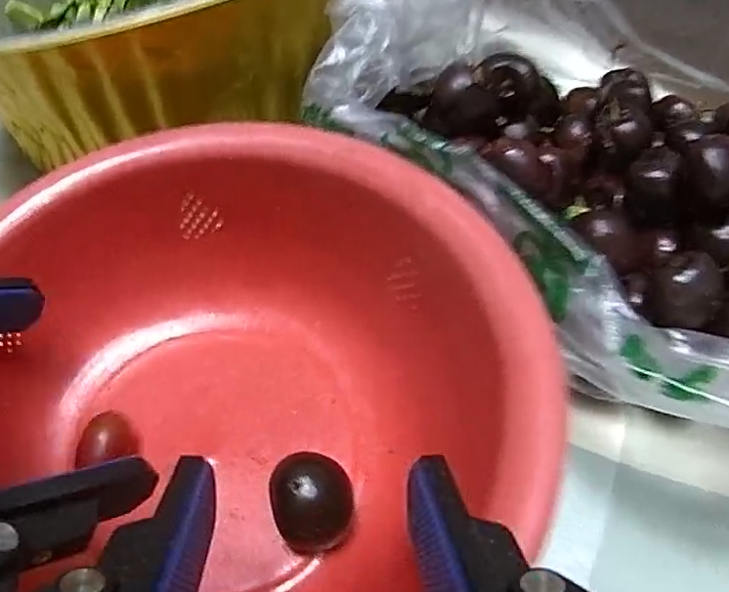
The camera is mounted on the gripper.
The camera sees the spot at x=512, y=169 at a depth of 21.3 cm.
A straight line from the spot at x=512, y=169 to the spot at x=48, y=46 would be 16.8 cm long.
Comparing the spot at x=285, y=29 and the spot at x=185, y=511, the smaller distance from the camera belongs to the spot at x=185, y=511.
